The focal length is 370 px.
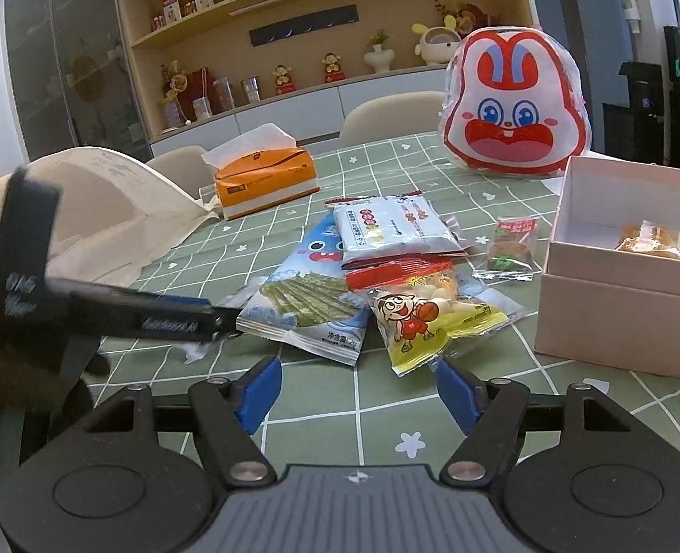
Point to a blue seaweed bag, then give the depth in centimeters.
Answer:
(314, 297), 24.6 centimeters

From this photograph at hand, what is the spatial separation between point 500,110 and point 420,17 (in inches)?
50.47

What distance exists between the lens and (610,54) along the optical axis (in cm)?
175.1

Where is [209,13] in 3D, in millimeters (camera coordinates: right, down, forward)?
(-552, -1077, 1163)

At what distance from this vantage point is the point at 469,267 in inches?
11.03

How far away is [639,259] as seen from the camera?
12.5 cm

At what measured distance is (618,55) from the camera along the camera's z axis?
1656 millimetres

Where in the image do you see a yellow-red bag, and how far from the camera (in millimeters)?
[423,313], 191 millimeters

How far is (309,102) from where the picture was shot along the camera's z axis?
129.1 centimetres

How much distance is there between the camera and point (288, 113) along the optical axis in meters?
1.313

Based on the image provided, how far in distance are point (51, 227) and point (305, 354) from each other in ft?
0.554

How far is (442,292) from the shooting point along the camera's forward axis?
0.660ft

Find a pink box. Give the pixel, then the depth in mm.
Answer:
[625,322], 140 mm

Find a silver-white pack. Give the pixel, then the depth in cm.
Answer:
[393, 233], 24.8 cm

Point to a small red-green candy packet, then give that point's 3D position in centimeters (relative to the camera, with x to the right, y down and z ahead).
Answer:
[509,248], at (13.7, -2.3, 27.6)

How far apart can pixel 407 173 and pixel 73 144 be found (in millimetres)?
1664

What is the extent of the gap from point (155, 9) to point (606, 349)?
2.018m

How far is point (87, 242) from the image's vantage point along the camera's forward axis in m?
0.510

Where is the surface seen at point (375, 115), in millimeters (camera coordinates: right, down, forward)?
(90, -429, 914)

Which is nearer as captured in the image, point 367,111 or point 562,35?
point 367,111

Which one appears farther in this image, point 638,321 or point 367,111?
point 367,111
